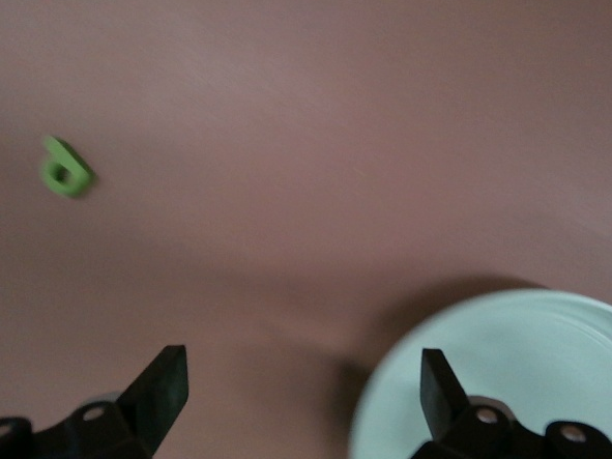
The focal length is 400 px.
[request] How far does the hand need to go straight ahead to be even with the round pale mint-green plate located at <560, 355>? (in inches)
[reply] About 2.5 inches, forward only.
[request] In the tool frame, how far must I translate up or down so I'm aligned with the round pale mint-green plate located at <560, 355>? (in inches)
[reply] Move 1.3 inches down.
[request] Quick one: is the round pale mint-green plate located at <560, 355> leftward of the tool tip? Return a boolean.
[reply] false
